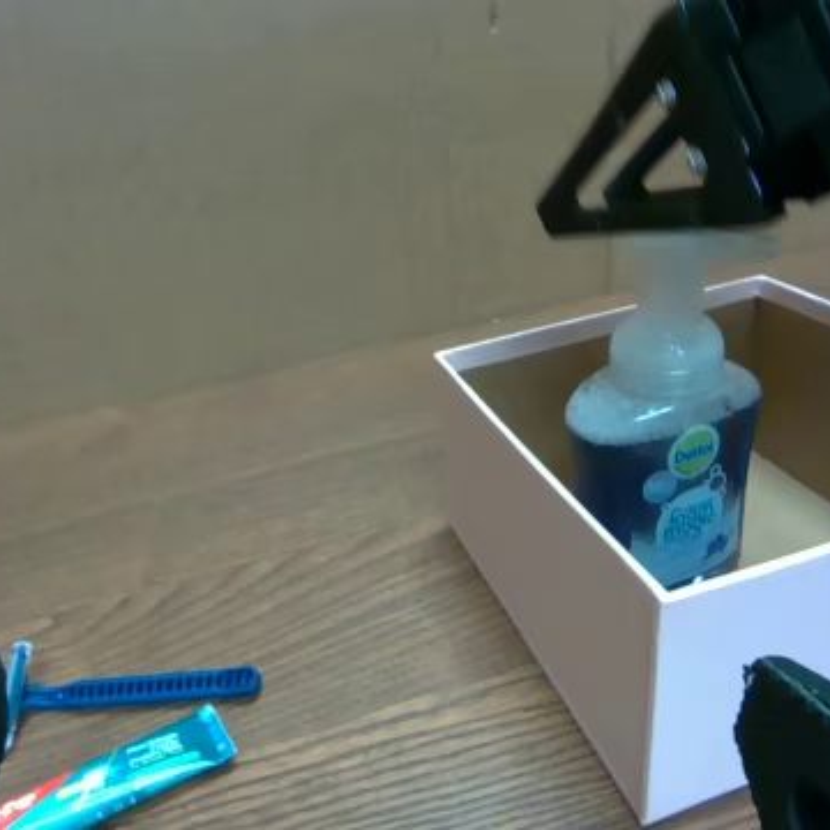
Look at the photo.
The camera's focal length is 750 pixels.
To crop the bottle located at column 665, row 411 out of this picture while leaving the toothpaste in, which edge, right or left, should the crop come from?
right

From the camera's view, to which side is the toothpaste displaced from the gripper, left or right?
left

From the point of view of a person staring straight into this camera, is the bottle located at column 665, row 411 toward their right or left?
left

